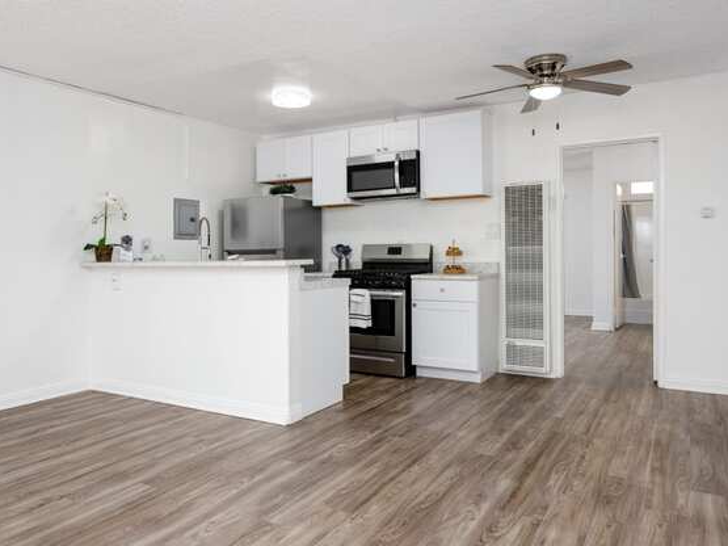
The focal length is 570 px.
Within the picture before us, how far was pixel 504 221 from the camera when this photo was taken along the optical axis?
4.86m

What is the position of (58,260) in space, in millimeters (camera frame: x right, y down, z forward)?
(-2276, -93, 4207)

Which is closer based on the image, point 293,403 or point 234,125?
point 293,403

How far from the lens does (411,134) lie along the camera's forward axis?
5052 millimetres

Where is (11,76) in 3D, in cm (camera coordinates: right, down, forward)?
(-245, -136, 392)

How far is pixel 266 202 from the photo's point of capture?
5446 millimetres

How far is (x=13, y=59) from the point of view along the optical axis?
12.2 ft

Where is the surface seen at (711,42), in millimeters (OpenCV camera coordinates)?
(2155, -1427, 3515)

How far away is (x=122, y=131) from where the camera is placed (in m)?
4.68

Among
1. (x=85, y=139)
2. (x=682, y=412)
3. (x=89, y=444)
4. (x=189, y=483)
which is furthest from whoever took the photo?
(x=85, y=139)

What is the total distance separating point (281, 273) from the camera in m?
3.37

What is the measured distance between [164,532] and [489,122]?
405 cm

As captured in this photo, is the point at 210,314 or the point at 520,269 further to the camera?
the point at 520,269

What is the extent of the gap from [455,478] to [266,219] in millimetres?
3482

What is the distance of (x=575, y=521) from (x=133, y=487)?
1.86 meters

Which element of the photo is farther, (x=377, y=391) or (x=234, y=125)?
(x=234, y=125)

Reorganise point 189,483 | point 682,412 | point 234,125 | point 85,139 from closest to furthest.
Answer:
point 189,483
point 682,412
point 85,139
point 234,125

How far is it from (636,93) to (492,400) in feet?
8.62

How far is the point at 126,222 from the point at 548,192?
3514mm

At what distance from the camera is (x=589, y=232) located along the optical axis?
30.0 feet

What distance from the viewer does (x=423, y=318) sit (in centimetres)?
477

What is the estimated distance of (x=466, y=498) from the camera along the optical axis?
7.82 feet

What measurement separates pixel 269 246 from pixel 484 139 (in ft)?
7.28
